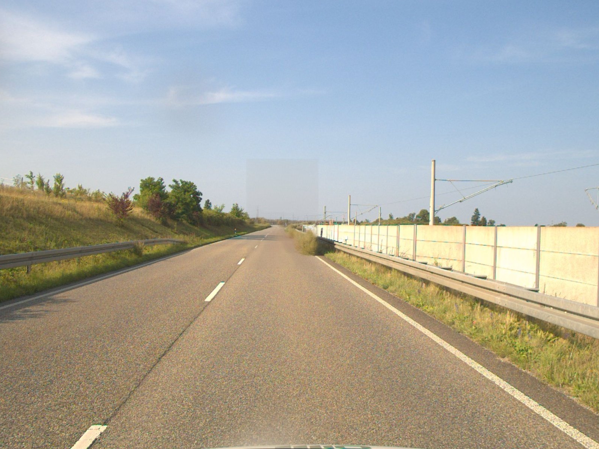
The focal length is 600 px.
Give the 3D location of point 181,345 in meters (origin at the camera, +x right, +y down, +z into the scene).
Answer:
(-1.53, 1.49, 7.80)

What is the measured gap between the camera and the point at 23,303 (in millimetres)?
11803

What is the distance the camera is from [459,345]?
8022 millimetres

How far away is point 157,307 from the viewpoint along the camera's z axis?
11.5 meters

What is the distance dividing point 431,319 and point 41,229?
905 inches

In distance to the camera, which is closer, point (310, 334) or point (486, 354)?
point (486, 354)

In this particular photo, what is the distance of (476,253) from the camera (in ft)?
113

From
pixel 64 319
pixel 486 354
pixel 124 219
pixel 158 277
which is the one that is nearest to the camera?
pixel 486 354

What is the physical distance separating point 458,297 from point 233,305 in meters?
4.47

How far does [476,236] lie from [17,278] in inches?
1025

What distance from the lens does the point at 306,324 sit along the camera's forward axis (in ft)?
31.4

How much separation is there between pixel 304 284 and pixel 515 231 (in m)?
16.3

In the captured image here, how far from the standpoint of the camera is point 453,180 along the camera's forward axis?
4366cm

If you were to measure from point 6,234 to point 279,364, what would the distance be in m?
20.6

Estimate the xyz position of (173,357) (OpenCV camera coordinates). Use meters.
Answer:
(-1.48, 1.48, 7.03)

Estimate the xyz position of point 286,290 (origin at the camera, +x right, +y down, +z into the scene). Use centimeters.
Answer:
(-32, 153, 1459)

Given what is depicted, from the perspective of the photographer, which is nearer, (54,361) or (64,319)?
(54,361)

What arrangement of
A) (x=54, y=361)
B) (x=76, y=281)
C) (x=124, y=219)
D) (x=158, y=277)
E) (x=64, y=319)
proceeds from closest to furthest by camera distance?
(x=54, y=361) → (x=64, y=319) → (x=76, y=281) → (x=158, y=277) → (x=124, y=219)

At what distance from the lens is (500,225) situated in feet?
103

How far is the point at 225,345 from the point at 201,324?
1.72 metres

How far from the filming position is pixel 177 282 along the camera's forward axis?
16.5 m

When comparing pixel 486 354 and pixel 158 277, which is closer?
pixel 486 354

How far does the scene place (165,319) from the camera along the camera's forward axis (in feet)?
32.3
